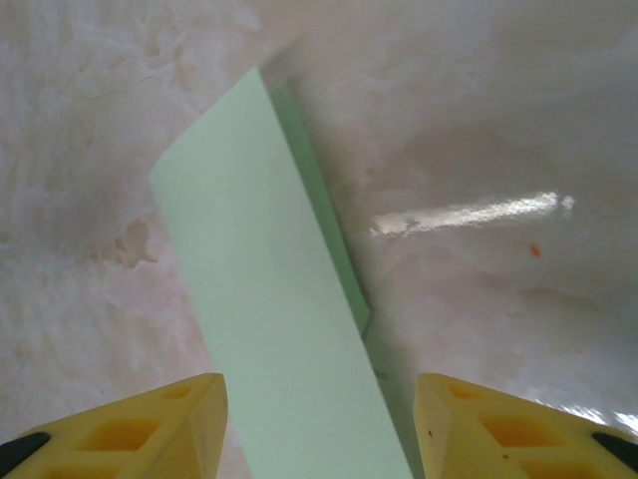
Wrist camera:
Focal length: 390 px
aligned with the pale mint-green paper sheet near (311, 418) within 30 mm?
no
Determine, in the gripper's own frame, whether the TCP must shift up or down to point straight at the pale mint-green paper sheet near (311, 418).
Down.
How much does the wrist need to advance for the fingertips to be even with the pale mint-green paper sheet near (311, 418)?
Approx. 2.0 in.
